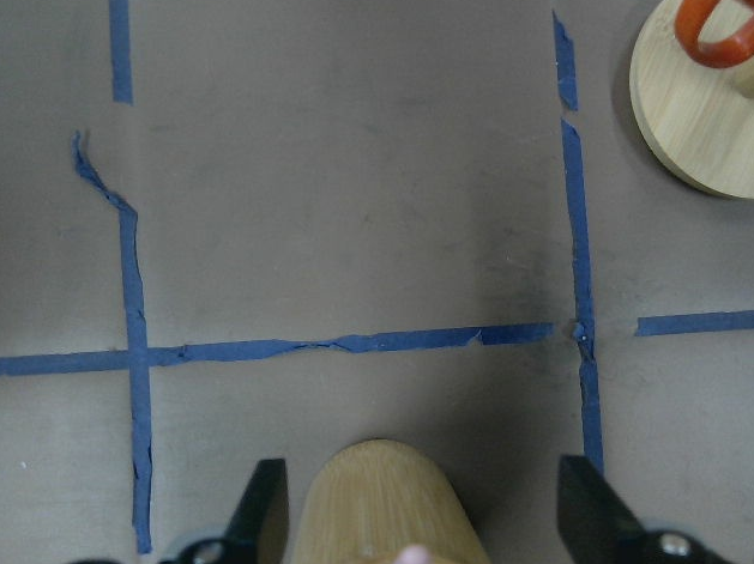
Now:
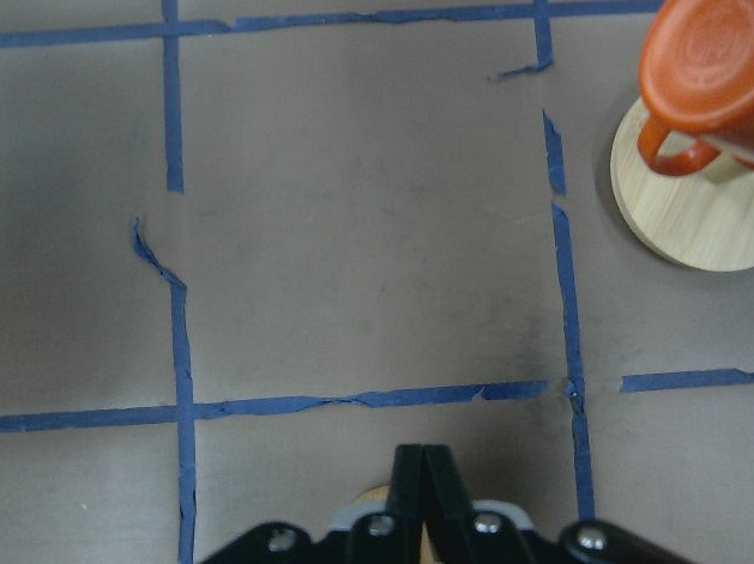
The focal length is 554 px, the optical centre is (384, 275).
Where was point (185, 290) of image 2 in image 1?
[135, 217]
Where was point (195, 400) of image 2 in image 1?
[150, 344]
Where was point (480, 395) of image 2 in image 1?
[476, 339]
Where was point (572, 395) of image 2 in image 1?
[581, 339]
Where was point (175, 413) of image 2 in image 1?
[126, 359]
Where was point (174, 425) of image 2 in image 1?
[125, 373]
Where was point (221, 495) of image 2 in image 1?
[180, 451]
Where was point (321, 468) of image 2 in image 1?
[295, 421]
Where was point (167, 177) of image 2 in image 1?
[113, 85]
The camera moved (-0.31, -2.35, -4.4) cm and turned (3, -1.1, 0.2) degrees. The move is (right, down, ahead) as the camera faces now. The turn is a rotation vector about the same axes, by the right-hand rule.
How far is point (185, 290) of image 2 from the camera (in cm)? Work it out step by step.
Match in image 1: (135, 217)
Lens distortion: small
With the camera's turn undone = (135, 217) rotated by (-3, 1.1, -0.2) degrees = (149, 247)
Parallax in y = 247 − 290 = -43 px
Pixels from centre = 247 − 275 = -28 px
Depth = (focal length × move down − pixels from centre × move ahead) / parallax = (554 × (-2.35) − (-28) × (-4.4)) / (-43) = (-1301.9 − 123.2) / (-43) = -1425.1 / (-43) = 33.1 cm
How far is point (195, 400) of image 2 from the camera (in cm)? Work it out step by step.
Match in image 1: (150, 344)
Lens distortion: small
With the camera's turn undone = (150, 344) rotated by (-3, 1.1, -0.2) degrees = (161, 374)
Parallax in x = 161 − 195 = -34 px
Pixels from centre = 161 − 384 = -223 px
Depth = (focal length × move right − pixels from centre × move ahead) / parallax = (554 × (-0.31) − (-223) × (-4.4)) / (-34) = (-171.74 − 981.2) / (-34) = -1152.94 / (-34) = 33.9 cm
